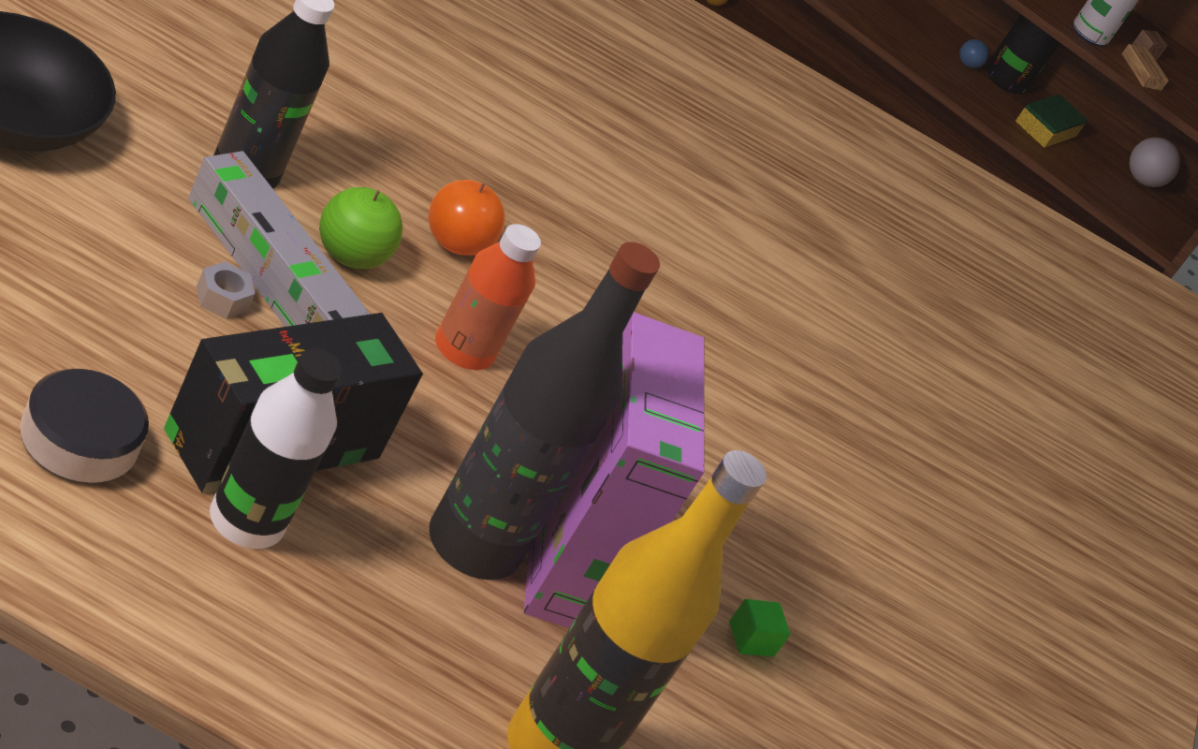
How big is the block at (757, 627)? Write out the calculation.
True span ≈ 4.6 cm
Edges: (730, 625), (788, 630)
Apparent span = √((788 - 730)² + (630 - 625)²) = 58 px
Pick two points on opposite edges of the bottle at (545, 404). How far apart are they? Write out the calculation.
True span ≈ 7.5 cm
Edges: (506, 381), (598, 436)
Apparent span = √((598 - 506)² + (436 - 381)²) = 107 px
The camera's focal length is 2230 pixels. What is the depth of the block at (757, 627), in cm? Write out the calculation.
Distance from the camera = focal length · true span / apparent span = 2230 · 4.6 / 58 = 176.9 cm
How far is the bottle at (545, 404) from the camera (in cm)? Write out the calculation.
Distance from the camera = focal length · true span / apparent span = 2230 · 7.5 / 107 = 156.3 cm
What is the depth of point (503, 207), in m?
1.91
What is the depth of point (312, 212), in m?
1.88
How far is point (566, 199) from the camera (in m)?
2.04
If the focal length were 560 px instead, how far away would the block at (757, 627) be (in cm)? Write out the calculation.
Distance from the camera = focal length · true span / apparent span = 560 · 4.6 / 58 = 44.4 cm
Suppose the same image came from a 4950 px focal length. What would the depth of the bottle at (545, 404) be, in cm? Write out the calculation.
Distance from the camera = focal length · true span / apparent span = 4950 · 7.5 / 107 = 347.0 cm
